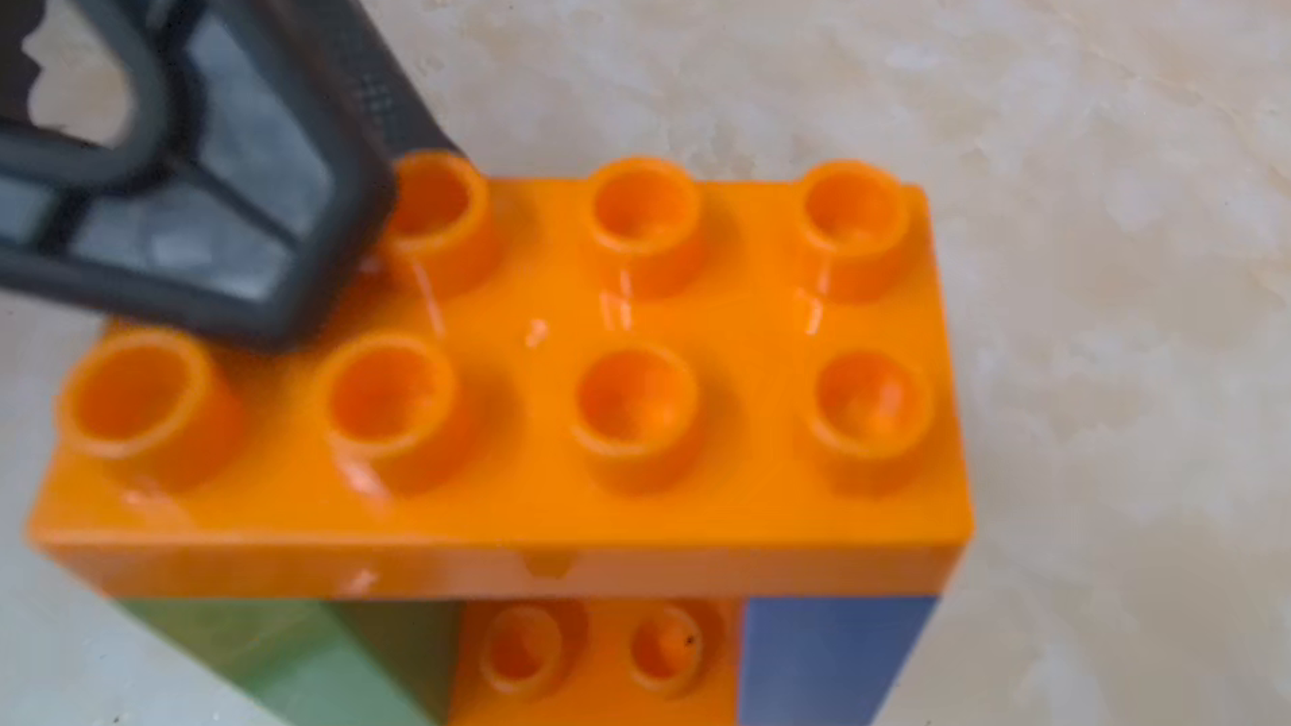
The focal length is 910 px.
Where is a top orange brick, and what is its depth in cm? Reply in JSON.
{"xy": [619, 382], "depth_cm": 6.3}
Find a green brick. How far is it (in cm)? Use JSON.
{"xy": [340, 675], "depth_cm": 8.5}
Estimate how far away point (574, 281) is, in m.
0.068
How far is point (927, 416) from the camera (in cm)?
5.8
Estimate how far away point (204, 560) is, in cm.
6.3
